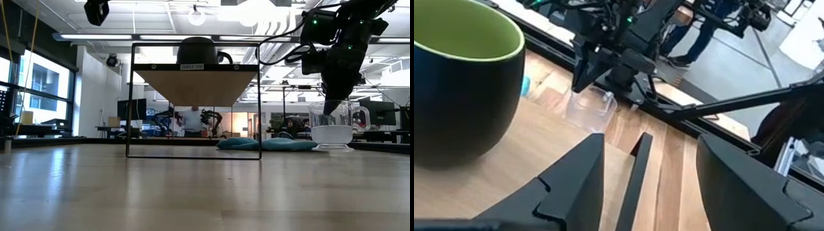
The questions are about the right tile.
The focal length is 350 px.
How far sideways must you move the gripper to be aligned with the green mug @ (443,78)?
left 11.8 centimetres
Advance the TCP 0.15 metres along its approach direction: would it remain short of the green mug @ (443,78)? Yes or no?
no
